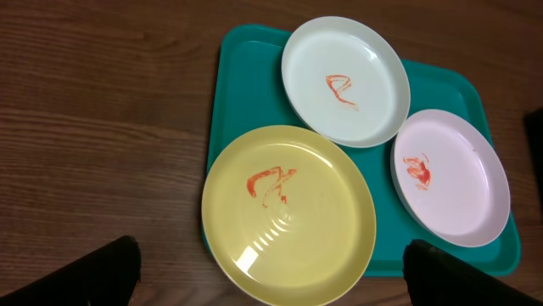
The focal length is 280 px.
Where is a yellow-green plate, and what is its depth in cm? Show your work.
Pixel: (289, 212)
Edges: (202, 215), (374, 215)
Size in the image = 374 - 202 = 172 px
True size ≈ 18.2 cm
Distance from the camera = focal length × true size / size in the image = 280 × 18.2 / 172 = 29.6 cm
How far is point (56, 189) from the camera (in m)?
0.253
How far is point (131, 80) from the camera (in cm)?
30.8
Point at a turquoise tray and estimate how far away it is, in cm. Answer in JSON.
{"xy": [251, 106], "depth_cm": 33.6}
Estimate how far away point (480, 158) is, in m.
0.398
